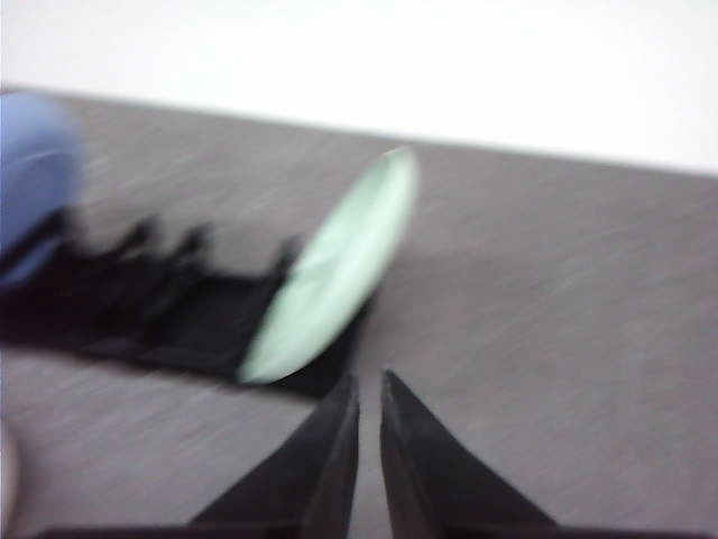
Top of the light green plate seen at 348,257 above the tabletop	0.175 m.
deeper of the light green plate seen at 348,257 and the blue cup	The blue cup.
